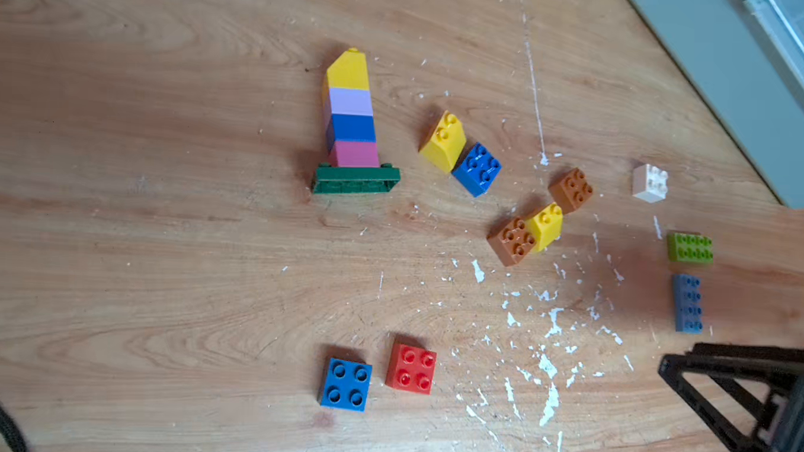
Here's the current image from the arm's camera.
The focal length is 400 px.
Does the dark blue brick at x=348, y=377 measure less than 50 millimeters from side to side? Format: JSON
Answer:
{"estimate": true}
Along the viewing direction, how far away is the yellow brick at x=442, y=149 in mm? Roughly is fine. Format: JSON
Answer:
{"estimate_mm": 335}
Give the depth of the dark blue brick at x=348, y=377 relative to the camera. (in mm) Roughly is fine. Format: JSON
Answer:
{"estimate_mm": 286}
